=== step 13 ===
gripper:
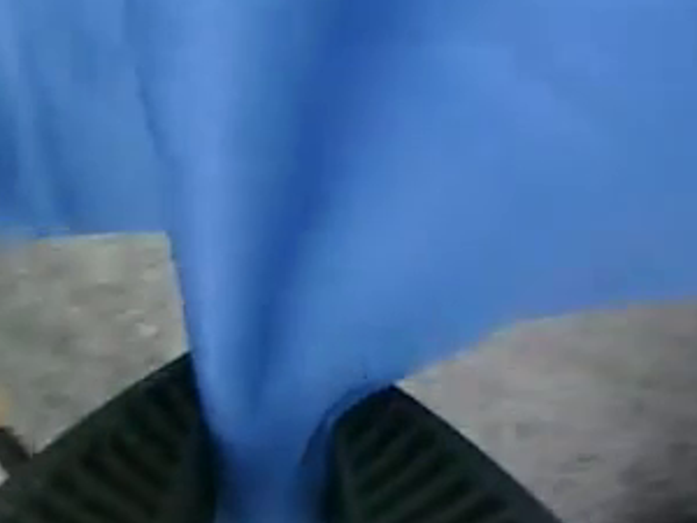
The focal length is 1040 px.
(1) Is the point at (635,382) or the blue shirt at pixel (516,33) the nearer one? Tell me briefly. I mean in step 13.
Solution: The nearer one is the blue shirt at pixel (516,33).
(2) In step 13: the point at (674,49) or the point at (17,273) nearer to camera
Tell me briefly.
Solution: Closer: the point at (674,49)
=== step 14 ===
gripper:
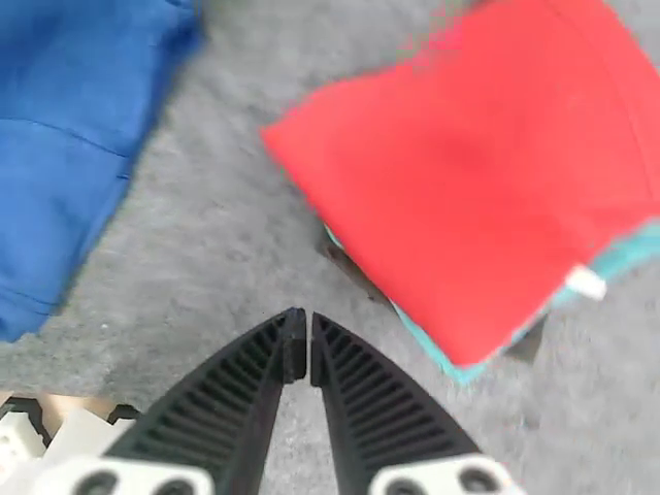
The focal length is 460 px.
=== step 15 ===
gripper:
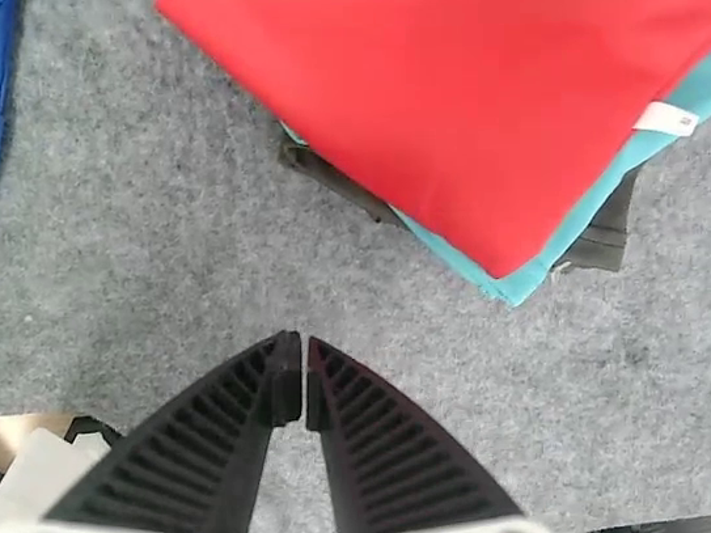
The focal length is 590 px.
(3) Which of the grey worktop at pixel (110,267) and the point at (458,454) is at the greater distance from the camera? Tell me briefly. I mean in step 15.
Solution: That's the grey worktop at pixel (110,267).
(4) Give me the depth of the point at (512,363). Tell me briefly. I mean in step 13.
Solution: 238 millimetres, roughly.
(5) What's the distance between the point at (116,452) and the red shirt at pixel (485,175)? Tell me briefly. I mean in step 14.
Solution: Approximately 192 millimetres.
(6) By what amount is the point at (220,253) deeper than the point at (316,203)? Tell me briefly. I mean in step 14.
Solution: Looks like 45 millimetres.
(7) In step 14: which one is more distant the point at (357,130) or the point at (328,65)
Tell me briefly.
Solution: It's the point at (328,65).
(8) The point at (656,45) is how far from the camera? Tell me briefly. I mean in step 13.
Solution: 181 millimetres, roughly.
